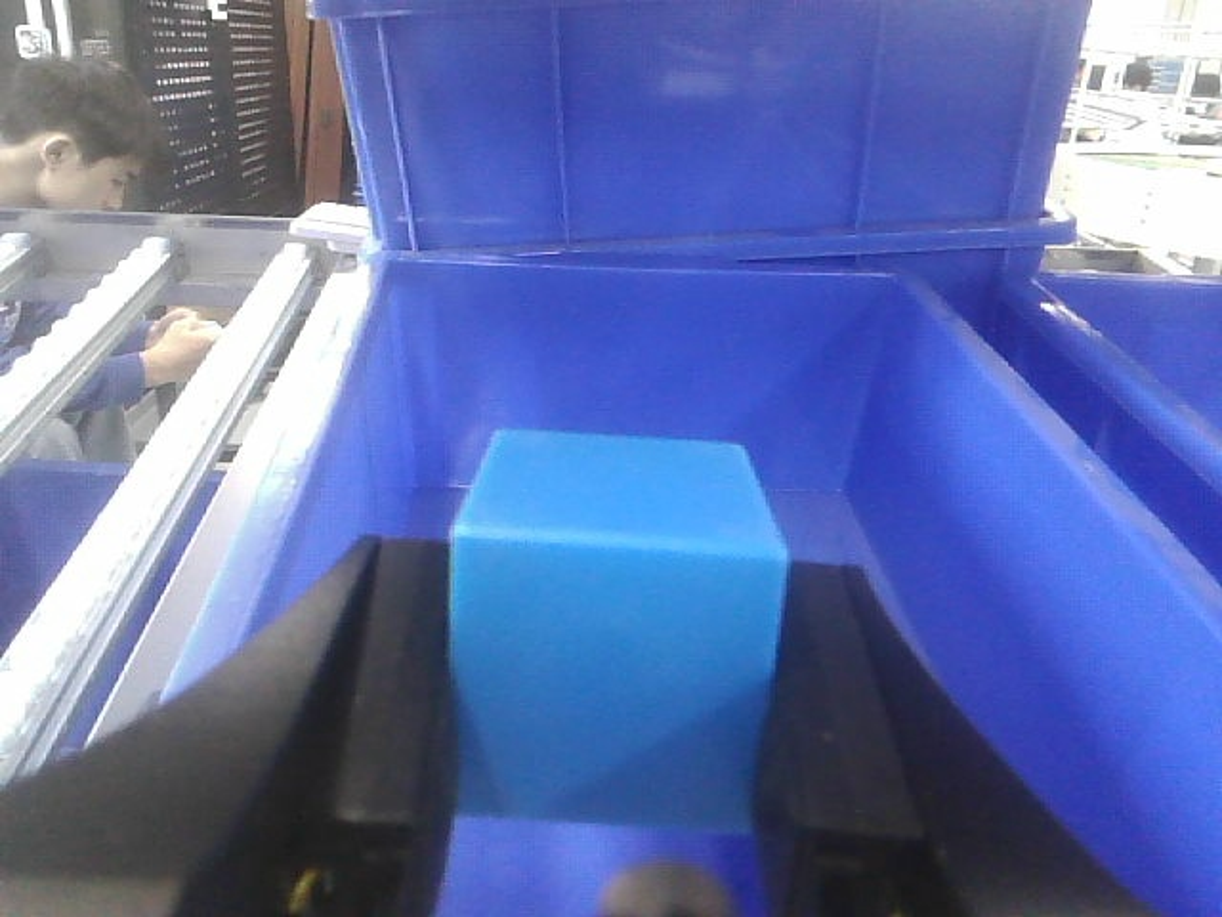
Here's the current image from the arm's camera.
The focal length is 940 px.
> the bright blue block vs the large blue bin at x=909, y=459, which is further away
The large blue bin
> need distance the large blue bin at x=909, y=459 to the bright blue block at x=621, y=562
Measure in cm.
51.2 cm
> Does the width of the bright blue block exceed 5 cm? Write 1 for yes and 0 for no.
0
